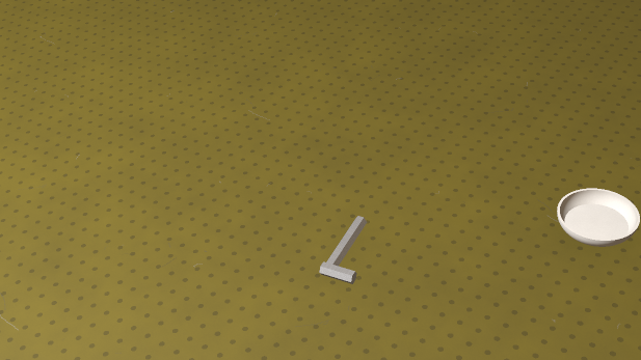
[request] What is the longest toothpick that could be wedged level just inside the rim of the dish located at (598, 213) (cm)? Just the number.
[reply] 5
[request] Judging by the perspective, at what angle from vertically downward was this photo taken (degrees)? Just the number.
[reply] 51
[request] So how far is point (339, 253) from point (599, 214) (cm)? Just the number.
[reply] 19
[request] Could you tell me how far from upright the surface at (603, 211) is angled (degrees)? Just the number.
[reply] 89
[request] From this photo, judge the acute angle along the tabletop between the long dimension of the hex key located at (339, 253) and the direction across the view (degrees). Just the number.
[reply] 64
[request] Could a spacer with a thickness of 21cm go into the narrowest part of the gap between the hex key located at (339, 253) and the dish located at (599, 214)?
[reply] no
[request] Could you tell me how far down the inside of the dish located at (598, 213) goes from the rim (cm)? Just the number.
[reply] 1
